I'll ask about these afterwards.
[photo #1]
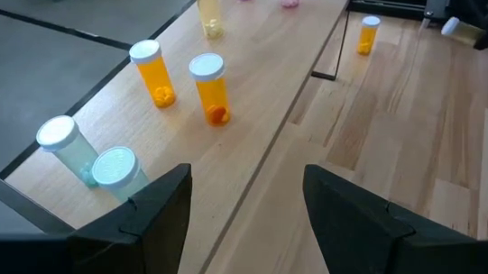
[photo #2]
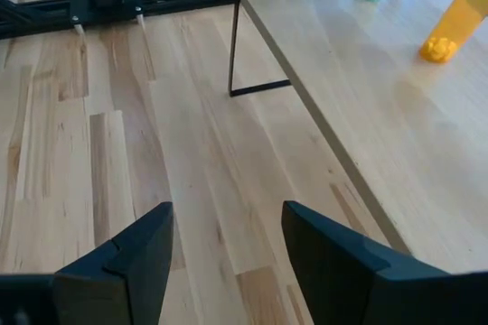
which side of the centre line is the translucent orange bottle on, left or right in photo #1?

Left.

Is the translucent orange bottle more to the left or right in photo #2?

Right.

